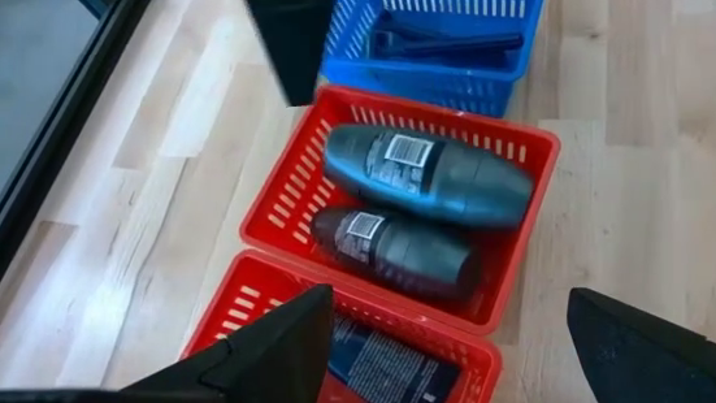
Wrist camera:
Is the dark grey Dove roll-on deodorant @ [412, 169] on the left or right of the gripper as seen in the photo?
Left.

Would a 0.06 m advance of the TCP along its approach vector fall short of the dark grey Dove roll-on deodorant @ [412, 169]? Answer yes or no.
Yes.

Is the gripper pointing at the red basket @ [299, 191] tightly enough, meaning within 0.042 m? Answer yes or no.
No.

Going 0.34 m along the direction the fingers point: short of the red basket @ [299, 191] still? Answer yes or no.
No.

